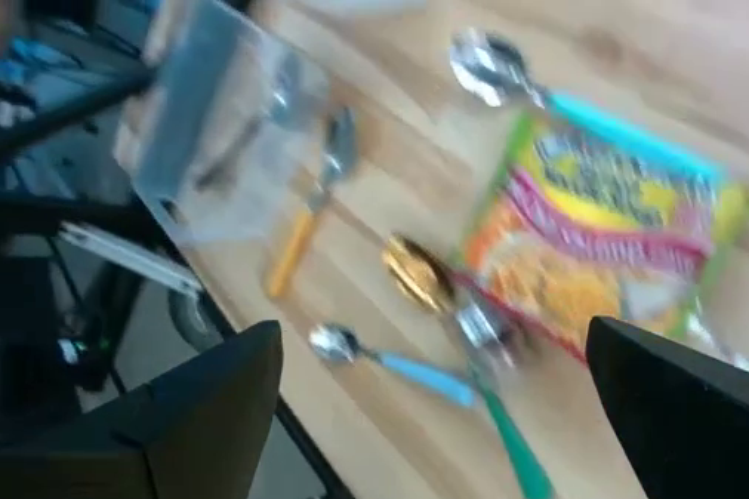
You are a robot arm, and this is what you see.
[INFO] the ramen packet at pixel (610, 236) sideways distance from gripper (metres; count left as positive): -0.094
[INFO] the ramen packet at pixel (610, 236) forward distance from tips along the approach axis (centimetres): 13.4
